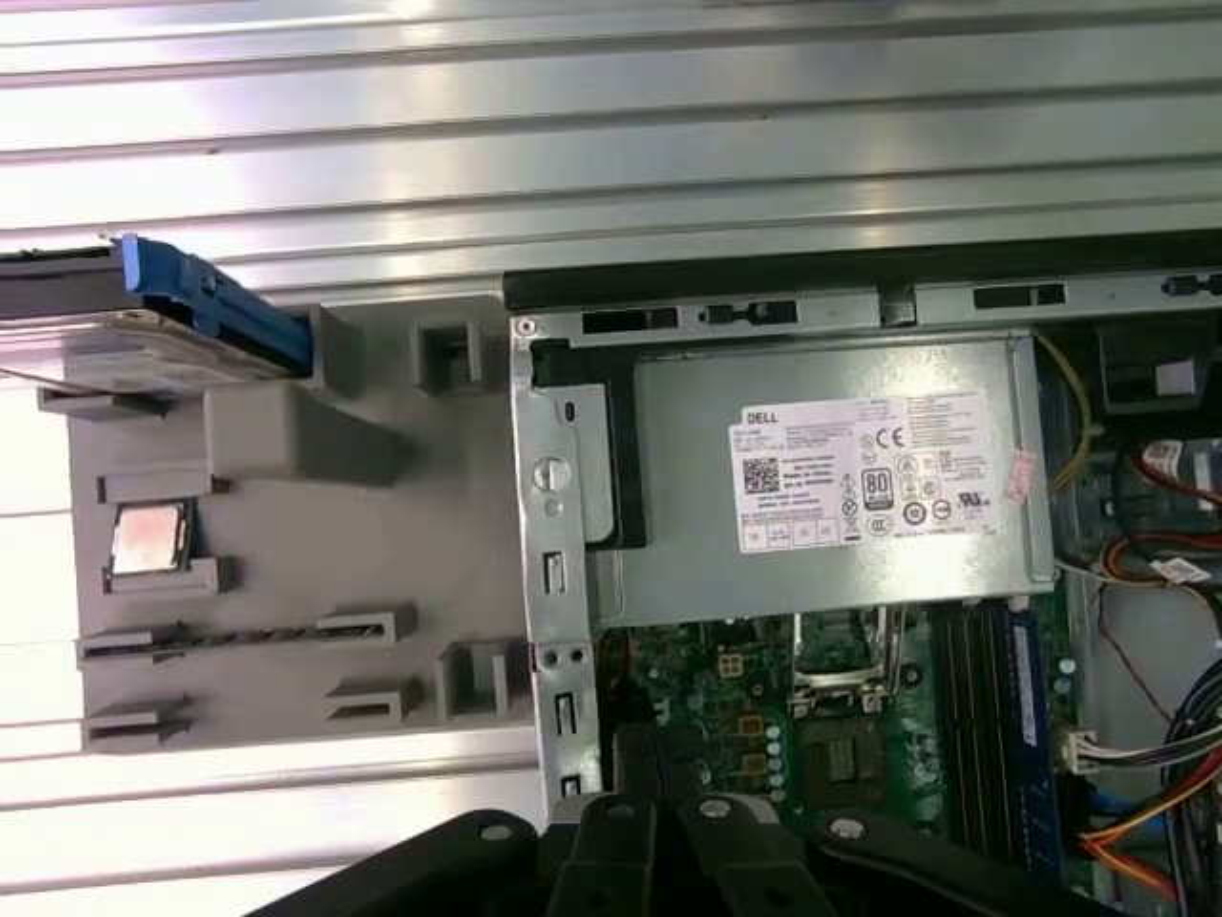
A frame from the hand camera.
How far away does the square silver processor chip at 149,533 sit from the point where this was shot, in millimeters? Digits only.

355

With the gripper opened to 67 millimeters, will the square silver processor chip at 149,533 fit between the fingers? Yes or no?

Yes.

